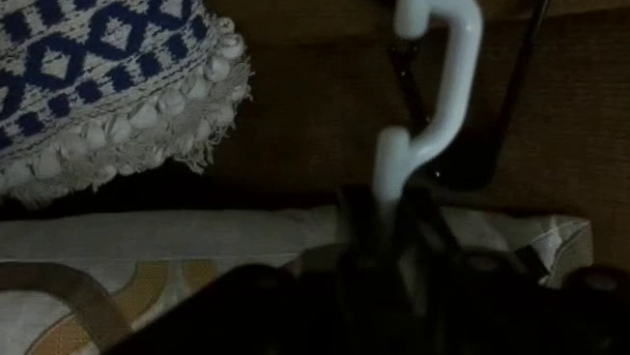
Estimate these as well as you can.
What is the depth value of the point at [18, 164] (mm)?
around 430 mm

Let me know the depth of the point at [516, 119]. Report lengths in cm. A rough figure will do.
around 41 cm

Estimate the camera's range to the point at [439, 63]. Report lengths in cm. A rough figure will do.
around 42 cm

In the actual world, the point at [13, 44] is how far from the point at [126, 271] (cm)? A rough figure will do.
around 14 cm

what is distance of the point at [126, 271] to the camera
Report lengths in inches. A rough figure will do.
around 16 in

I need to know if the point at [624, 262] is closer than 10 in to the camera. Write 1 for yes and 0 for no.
0

